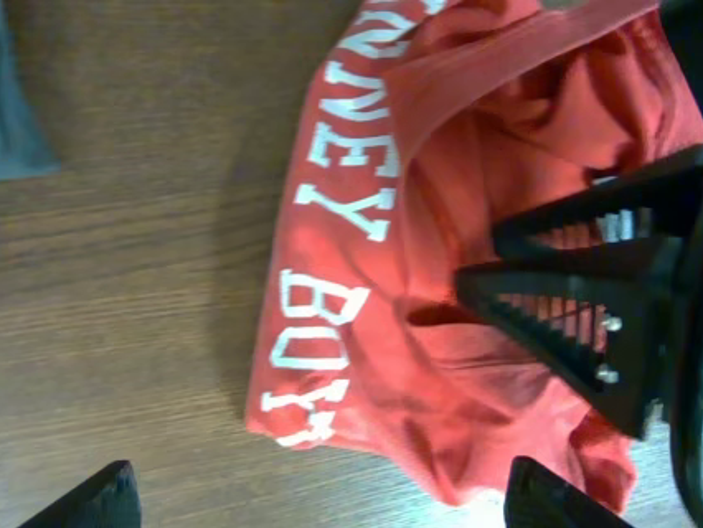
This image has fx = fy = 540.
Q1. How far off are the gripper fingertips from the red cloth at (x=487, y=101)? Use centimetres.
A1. 17.9 cm

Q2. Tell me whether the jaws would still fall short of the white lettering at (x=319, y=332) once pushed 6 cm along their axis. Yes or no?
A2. yes

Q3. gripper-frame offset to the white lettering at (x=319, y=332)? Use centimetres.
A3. 0.2 cm to the left, 3.3 cm down, 11.4 cm forward

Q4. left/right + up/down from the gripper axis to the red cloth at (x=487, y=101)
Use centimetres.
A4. 6.6 cm to the right, 4.8 cm up

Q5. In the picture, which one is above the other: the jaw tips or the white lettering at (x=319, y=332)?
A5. the white lettering at (x=319, y=332)

